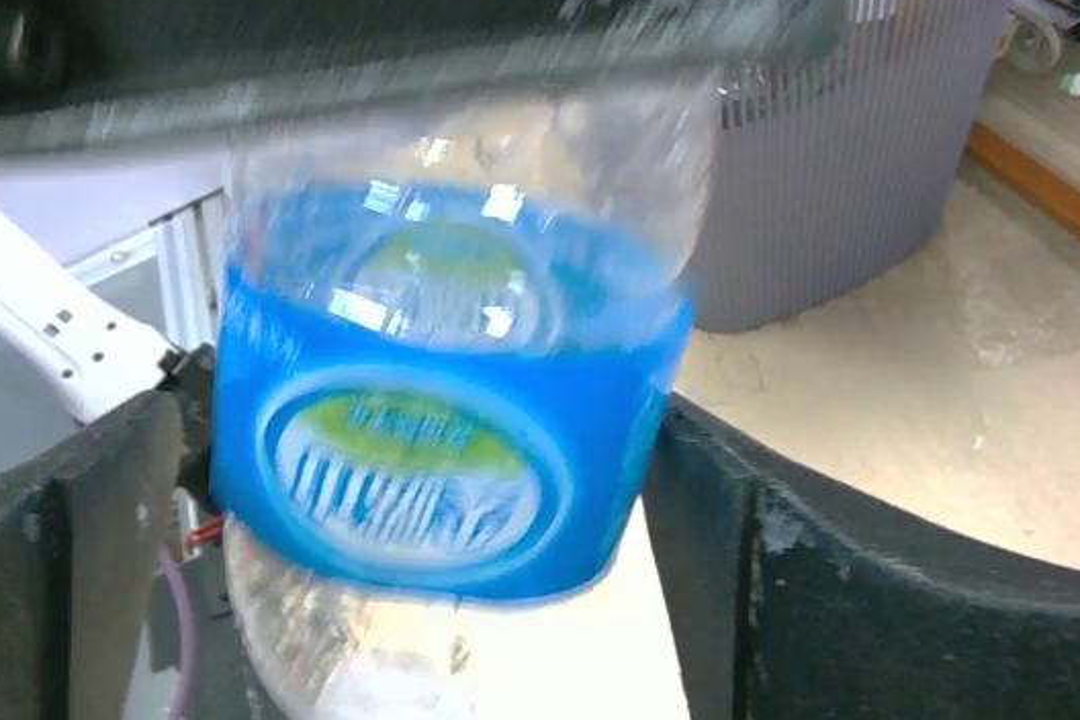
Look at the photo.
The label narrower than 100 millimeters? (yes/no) Yes
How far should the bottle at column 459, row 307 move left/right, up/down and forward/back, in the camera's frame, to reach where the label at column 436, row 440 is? 2 millimeters to the left, then 15 millimeters down, then 6 millimeters forward
